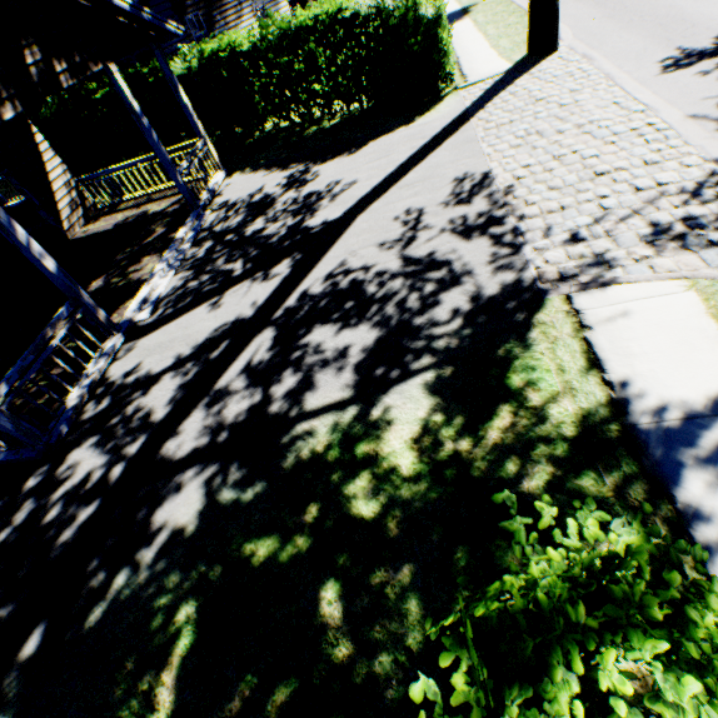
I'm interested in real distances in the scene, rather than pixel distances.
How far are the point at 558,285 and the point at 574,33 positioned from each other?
12362mm

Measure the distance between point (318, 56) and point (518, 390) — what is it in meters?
13.6

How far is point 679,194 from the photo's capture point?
6.12 meters

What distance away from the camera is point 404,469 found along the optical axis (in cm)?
446

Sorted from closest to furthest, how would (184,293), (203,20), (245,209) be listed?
(184,293) < (245,209) < (203,20)

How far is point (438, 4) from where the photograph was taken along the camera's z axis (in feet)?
35.9

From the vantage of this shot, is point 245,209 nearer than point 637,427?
No

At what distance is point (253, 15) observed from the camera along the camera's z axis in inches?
886

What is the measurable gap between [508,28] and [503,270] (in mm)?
14434

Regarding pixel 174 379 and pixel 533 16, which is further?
pixel 533 16

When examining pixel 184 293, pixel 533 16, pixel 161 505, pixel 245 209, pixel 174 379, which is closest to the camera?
pixel 161 505

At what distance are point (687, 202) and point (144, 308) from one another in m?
9.88

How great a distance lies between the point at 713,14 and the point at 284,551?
53.7 ft

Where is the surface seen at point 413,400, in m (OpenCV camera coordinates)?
(0.69, 0.53, 5.06)

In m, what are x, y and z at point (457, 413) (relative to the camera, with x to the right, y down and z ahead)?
(1.17, 0.65, 4.75)

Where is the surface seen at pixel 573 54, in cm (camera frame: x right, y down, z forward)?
(616, -873, 1144)

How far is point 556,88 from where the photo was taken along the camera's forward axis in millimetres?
10130

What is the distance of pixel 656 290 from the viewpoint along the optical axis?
4.97 meters

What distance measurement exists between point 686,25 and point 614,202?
28.9 feet

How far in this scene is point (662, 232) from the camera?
568 cm

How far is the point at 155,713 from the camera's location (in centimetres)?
360

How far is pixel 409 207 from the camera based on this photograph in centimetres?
836

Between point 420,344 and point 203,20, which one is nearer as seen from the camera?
point 420,344
